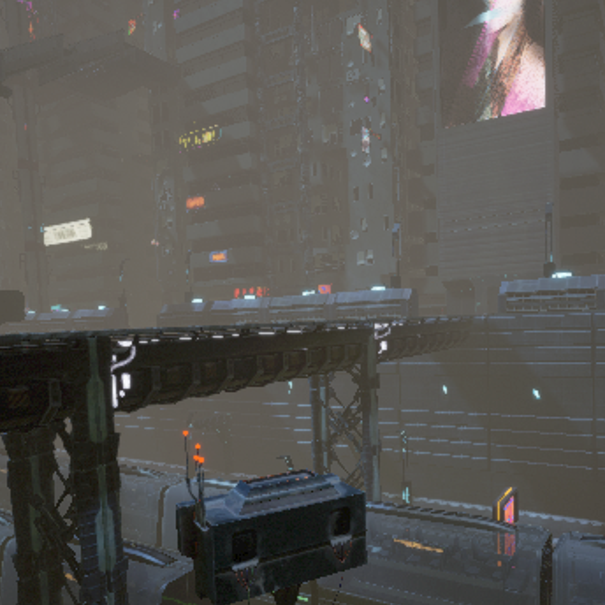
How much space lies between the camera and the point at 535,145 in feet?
142

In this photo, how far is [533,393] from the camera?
32.5 metres

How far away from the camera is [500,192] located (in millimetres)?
44615

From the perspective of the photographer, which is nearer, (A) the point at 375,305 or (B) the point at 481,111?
(A) the point at 375,305

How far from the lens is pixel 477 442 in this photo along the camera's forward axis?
34.3 m

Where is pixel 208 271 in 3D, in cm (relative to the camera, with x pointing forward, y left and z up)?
(6015, 965, 289)

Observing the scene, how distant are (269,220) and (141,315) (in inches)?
1129

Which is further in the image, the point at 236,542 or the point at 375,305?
the point at 375,305

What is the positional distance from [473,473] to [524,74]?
4718cm

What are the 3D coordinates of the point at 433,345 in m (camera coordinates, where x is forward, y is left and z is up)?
(29.50, -7.03, -2.40)

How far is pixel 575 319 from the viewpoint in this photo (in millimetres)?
31160

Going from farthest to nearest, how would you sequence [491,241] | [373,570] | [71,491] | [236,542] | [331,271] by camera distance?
[331,271] > [491,241] > [373,570] > [71,491] > [236,542]

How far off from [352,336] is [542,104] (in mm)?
51515

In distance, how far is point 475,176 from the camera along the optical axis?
45749 millimetres

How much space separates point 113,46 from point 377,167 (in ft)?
91.0

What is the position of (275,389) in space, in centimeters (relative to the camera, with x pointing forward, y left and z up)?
(4322, 201, -690)

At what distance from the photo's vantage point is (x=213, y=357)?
53.4 feet

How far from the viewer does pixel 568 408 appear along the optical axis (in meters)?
31.4

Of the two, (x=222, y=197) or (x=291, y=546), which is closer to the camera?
(x=291, y=546)

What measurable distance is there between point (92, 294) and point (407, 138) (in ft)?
145

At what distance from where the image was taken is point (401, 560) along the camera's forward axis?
1980 centimetres

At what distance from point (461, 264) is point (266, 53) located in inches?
1189

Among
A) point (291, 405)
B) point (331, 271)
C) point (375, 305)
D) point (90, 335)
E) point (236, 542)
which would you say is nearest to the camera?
point (236, 542)
